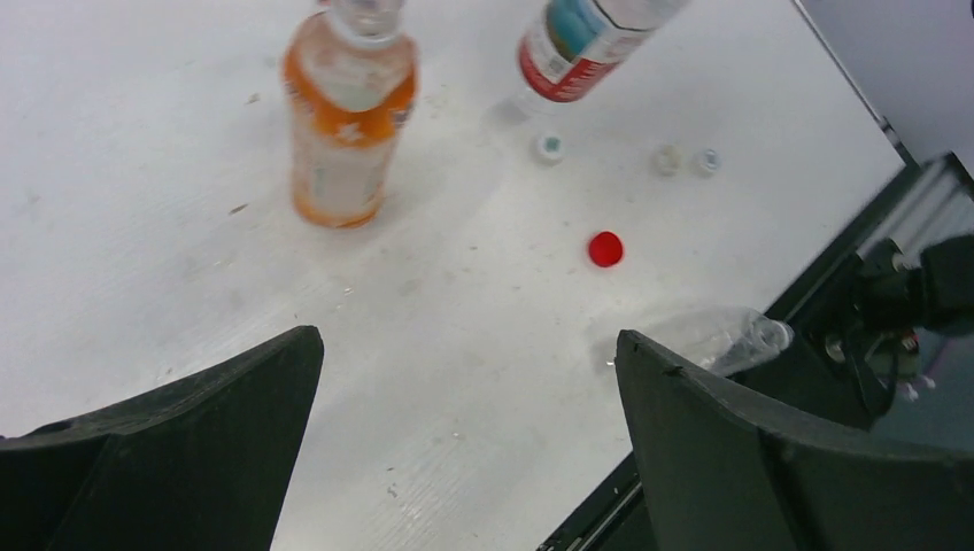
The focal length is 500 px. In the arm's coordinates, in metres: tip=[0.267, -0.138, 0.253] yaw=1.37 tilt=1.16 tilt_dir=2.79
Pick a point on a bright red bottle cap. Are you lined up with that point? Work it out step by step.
Bright red bottle cap: pixel (607, 251)
Where the gripper would land if lowered straight down: (373, 379)
Gap right in the picture ≈ 0.201 m
Gap up in the picture ≈ 0.119 m
Picture right, in the arm's axes = (cos(yaw), sin(yaw)) = (cos(1.37), sin(1.37)) = (0.199, 0.980)
Picture up, in the arm's axes = (-sin(yaw), cos(yaw)) = (-0.980, 0.199)
Move = gap right × picture right + gap up × picture up = 0.201 × (0.199, 0.980) + 0.119 × (-0.980, 0.199) = (-0.077, 0.221) m
Goal = tip + move = (0.267, -0.138) + (-0.077, 0.221) = (0.190, 0.083) m
Distance to move = √((-0.077)² + 0.221²) = 0.234 m
Lined up (within 0.02 m)? 0.234 ≥ 0.02, so no
